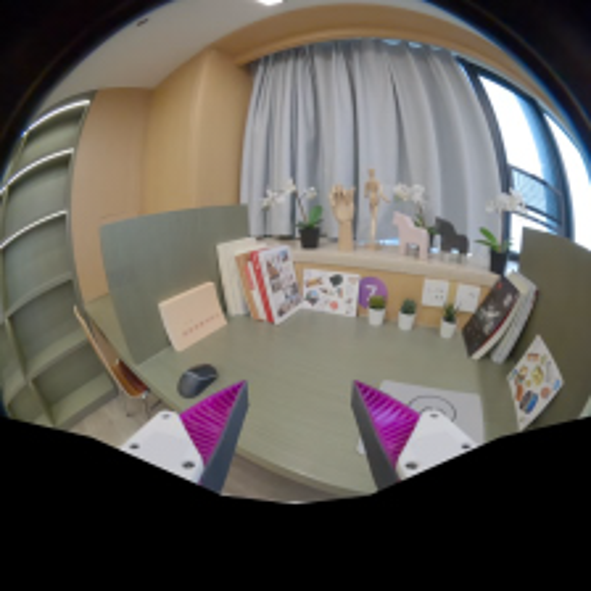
Out of point (x=212, y=254) and point (x=352, y=178), closest to the camera is point (x=212, y=254).
Out of point (x=275, y=106) and point (x=180, y=304), closest to the camera is point (x=180, y=304).
Out of point (x=331, y=104) and point (x=228, y=352), closest to the camera is point (x=228, y=352).
The distance from the camera to point (x=418, y=431) is eight centimetres.
In the real scene, point (x=275, y=106) and point (x=212, y=254) are separated by ninety-four centimetres, point to point.
